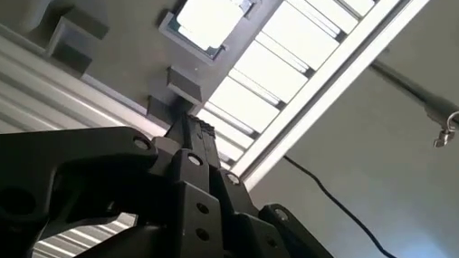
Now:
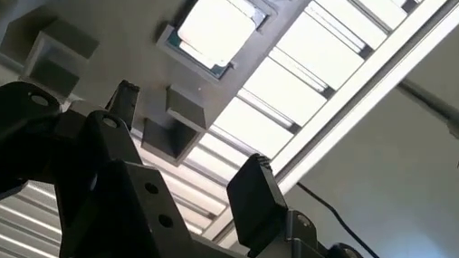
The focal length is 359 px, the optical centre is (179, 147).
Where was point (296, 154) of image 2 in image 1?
[282, 128]
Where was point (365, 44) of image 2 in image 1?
[340, 30]
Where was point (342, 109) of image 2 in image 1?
[322, 87]
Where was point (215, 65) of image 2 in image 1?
[210, 47]
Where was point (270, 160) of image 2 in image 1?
[260, 134]
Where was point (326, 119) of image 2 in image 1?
[308, 96]
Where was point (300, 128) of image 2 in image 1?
[285, 104]
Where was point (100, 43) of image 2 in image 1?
[110, 28]
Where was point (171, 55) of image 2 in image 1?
[171, 39]
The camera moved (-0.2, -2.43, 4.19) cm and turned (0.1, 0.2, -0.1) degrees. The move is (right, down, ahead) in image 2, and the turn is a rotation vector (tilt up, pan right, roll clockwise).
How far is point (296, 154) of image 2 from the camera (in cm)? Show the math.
Match in image 1: (282, 128)
Lens distortion: small
With the camera's turn undone = (282, 128) rotated by (-0.1, -0.2, 0.1) degrees = (281, 129)
Disparity in y = 129 - 154 = -25 px
Pixels from centre = 129 - 147 = -18 px
Depth = (focal length * move down - pixels from centre * move ahead) / disparity = (359 * (-2.43) - (-18) * 4.19) / (-25) = (-872.37 - (-75.42)) / (-25) = -796.95 / (-25) = 31.9 cm
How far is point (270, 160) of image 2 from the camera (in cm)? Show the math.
Match in image 1: (260, 134)
Lens distortion: small
With the camera's turn undone = (260, 134) rotated by (-0.1, -0.2, 0.1) degrees = (259, 135)
Disparity in y = 135 - 160 = -25 px
Pixels from centre = 135 - 147 = -12 px
Depth = (focal length * move down - pixels from centre * move ahead) / disparity = (359 * (-2.43) - (-12) * 4.19) / (-25) = (-872.37 - (-50.28)) / (-25) = -822.09 / (-25) = 32.9 cm
